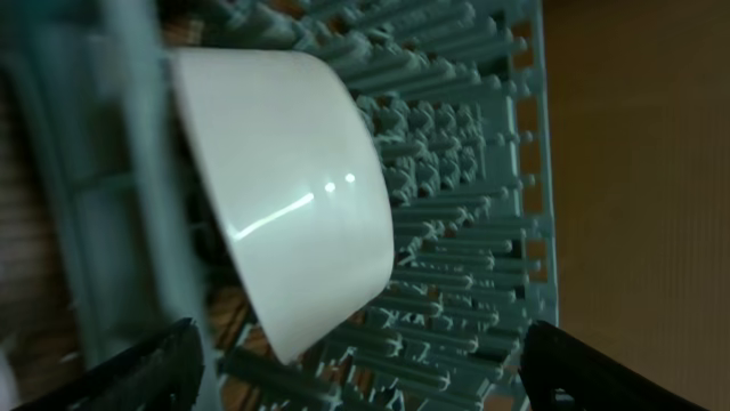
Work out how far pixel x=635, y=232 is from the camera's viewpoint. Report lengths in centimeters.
55.4 centimeters

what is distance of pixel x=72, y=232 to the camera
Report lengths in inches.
5.1 inches

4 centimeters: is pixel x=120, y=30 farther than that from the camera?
Yes

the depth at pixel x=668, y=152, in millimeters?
535 millimeters

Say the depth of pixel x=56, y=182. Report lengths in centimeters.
13.2 centimeters

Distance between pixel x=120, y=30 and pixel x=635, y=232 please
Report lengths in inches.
26.3 inches

